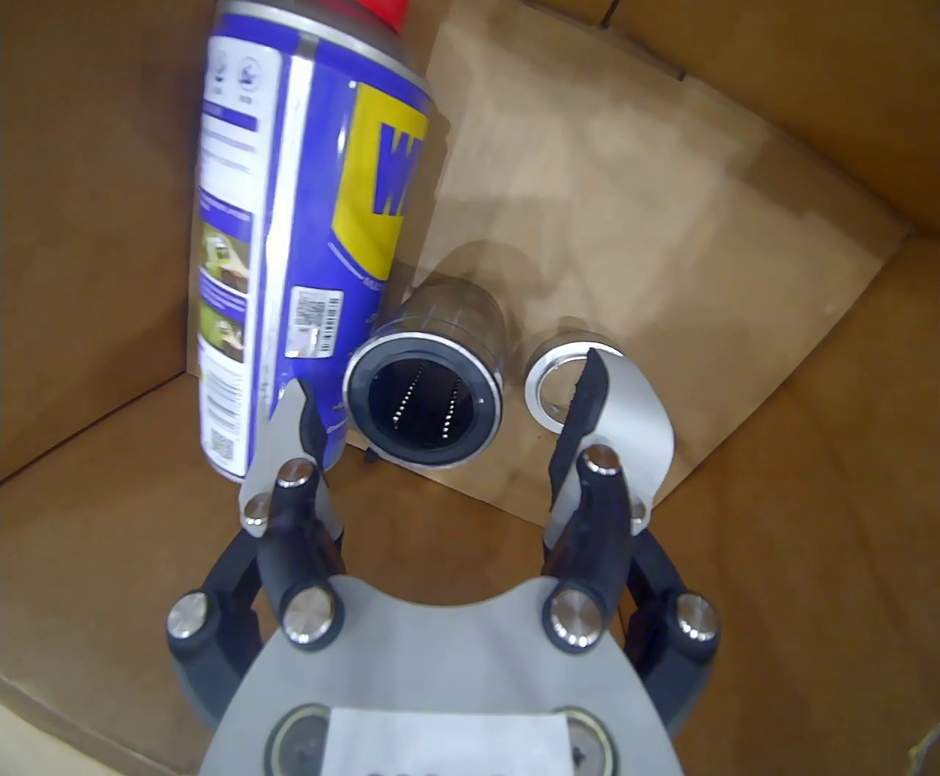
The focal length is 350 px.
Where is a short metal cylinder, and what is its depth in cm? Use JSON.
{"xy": [422, 389], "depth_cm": 11.8}
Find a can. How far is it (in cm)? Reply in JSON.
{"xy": [314, 101], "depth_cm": 7.7}
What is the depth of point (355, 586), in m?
0.063
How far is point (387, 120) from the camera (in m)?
0.086
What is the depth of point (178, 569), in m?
0.128
